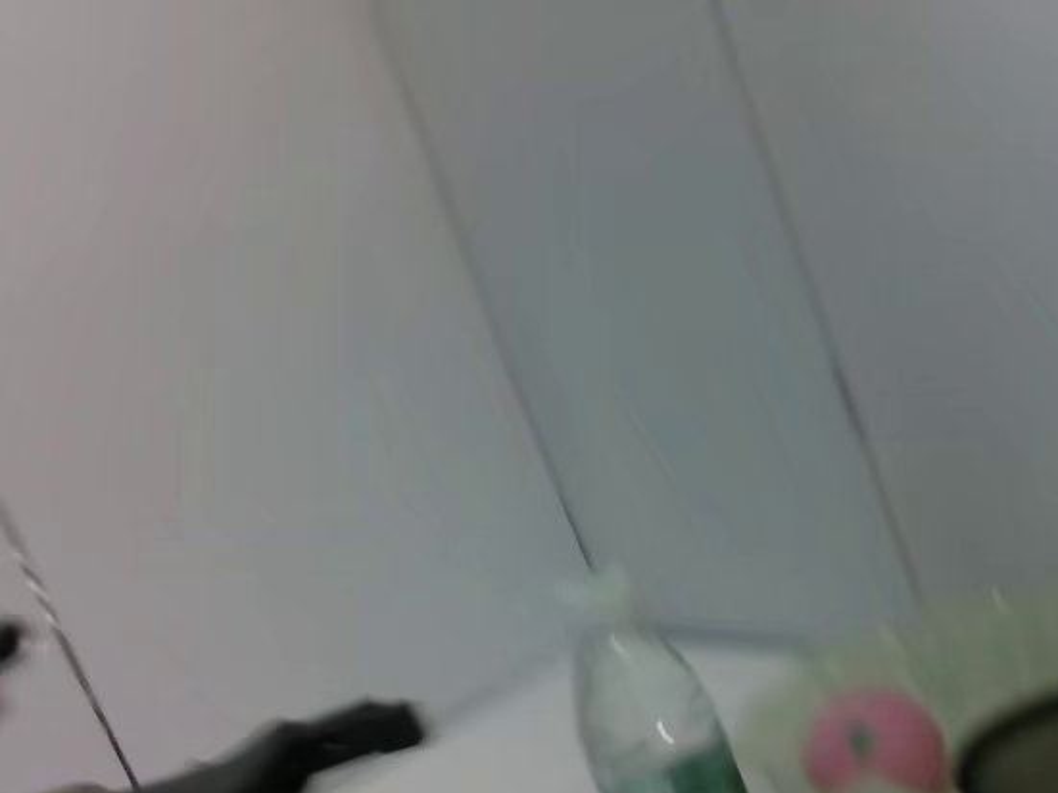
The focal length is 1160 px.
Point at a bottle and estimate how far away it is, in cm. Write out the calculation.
Pixel: (663, 792)
Edges: (596, 783), (725, 733)
Apparent span = √((725 - 596)² + (783 - 733)²) = 138 px
Actual span ≈ 5.7 cm
Distance from the camera = focal length × actual span / apparent span = 1160 × 5.7 / 138 = 47.9 cm
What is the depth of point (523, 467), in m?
1.006
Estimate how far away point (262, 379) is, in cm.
89.3
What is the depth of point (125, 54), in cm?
85.8
